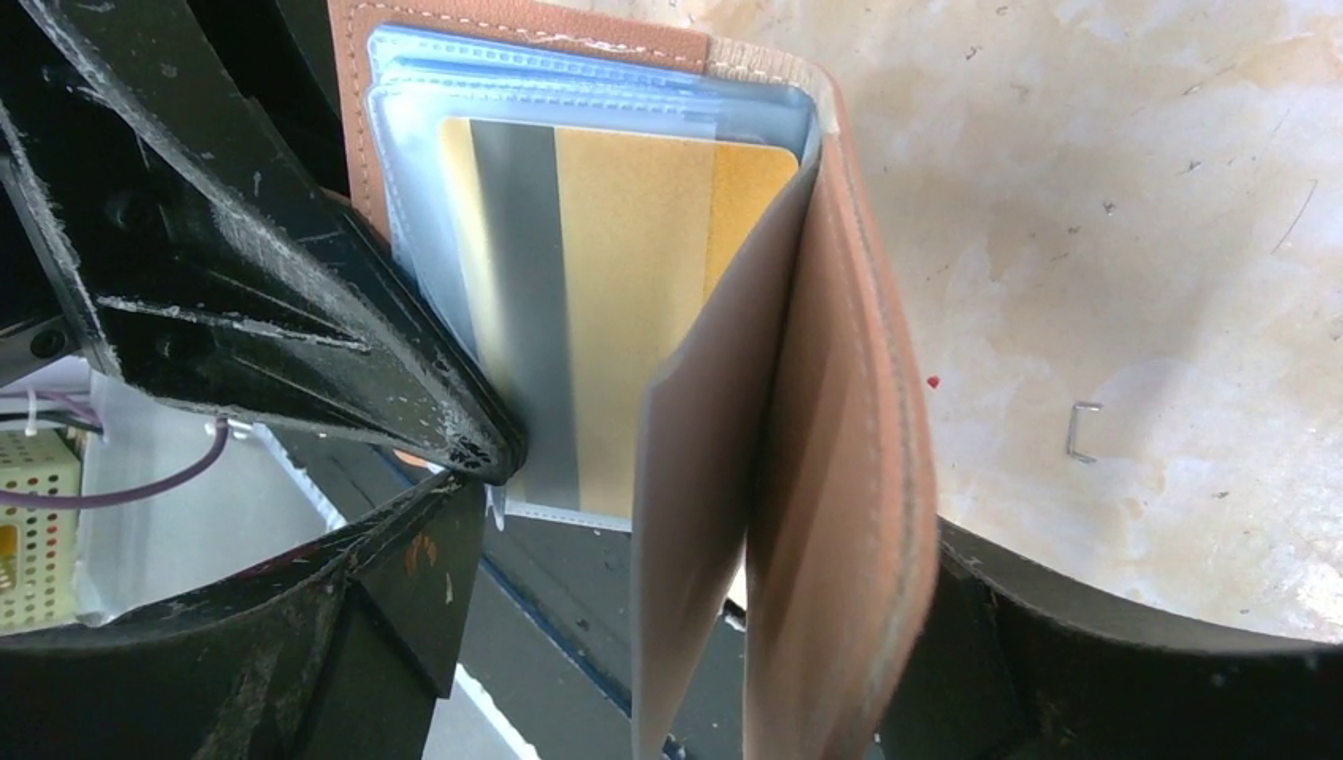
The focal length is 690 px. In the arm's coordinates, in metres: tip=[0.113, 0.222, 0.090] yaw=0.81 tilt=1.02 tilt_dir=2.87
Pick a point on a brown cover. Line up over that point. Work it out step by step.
Brown cover: at (832, 521)
Going straight down, the gripper lands at: (653, 479)
Offset right in the picture: about 0.063 m
Offset up in the picture: about 0.008 m (as if seen from straight overhead; perspective puts the point's pixel below the landing spot)
Picture right, in the arm's axes = (cos(yaw), sin(yaw)) = (cos(0.81), sin(0.81)) = (0.689, 0.724)
Picture up, in the arm's axes = (-sin(yaw), cos(yaw)) = (-0.724, 0.689)
Move = offset right * picture right + offset up * picture up = 0.063 * (0.689, 0.724) + 0.008 * (-0.724, 0.689) = (0.038, 0.051) m
Goal = tip + move = (0.113, 0.222) + (0.038, 0.051) = (0.151, 0.273) m
Length of the move = sqrt(0.038^2 + 0.051^2) = 0.064 m
Already lined up (within 0.02 m)? 0.064 >= 0.02, so no
